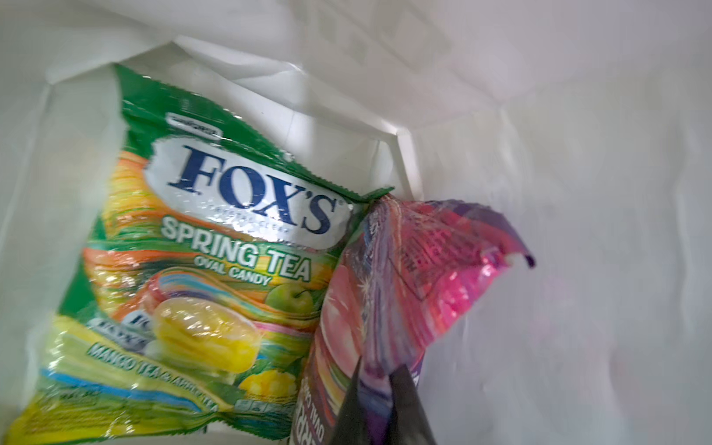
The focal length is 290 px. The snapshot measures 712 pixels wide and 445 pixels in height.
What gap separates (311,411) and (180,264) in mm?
97

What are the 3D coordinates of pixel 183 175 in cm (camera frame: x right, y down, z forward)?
(-8.6, -2.3, 15.6)

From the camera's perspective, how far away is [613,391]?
122mm

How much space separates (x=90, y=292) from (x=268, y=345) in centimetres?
9.0

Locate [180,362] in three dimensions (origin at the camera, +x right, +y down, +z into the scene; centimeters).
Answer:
(-9.4, 7.0, 17.2)

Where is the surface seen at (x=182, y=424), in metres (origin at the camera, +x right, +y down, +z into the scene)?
(-0.095, 0.105, 0.179)

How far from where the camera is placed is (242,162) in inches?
6.35

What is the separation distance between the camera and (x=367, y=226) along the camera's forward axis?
0.479 ft

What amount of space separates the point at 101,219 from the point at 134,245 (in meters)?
0.018

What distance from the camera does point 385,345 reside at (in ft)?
0.273

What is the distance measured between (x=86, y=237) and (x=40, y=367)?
6.3 cm

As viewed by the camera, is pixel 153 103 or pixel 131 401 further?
pixel 131 401

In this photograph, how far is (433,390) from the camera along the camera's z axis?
0.159 m

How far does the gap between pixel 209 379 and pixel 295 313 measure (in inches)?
2.20

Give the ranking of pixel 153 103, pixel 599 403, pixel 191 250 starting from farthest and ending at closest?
pixel 191 250 > pixel 153 103 > pixel 599 403

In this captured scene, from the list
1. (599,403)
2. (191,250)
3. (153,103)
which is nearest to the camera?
(599,403)

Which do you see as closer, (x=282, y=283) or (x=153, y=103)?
(x=153, y=103)

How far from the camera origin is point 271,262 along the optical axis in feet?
0.579

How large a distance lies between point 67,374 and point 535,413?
22.8cm

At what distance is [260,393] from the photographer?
0.184 metres

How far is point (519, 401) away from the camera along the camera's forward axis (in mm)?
139

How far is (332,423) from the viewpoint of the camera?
12.5 cm
